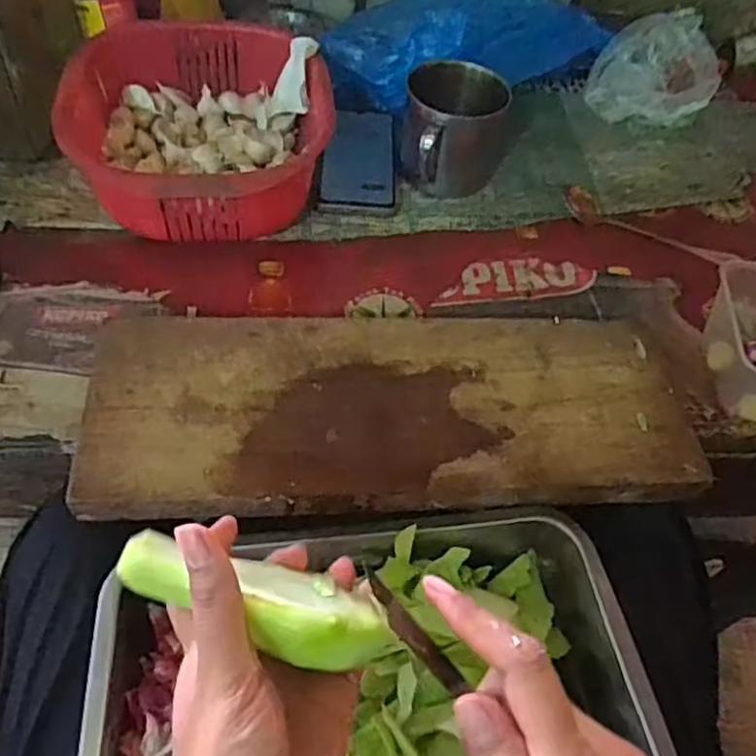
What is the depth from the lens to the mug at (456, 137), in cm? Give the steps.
Opposite edges: (456, 59), (456, 199)
Real size across the view ≈ 13.2 cm
Apparent size = 199 - 59 = 140 px
Focal length ≈ 690 px
Distance = focal length * real size / apparent size = 690 * 13.2 / 140 = 65.1 cm
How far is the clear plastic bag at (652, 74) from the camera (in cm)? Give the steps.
Opposite edges: (586, 81), (721, 81)
Real size across the view ≈ 15.5 cm
Apparent size = 721 - 586 = 135 px
Distance = focal length * real size / apparent size = 690 * 15.5 / 135 = 79.2 cm
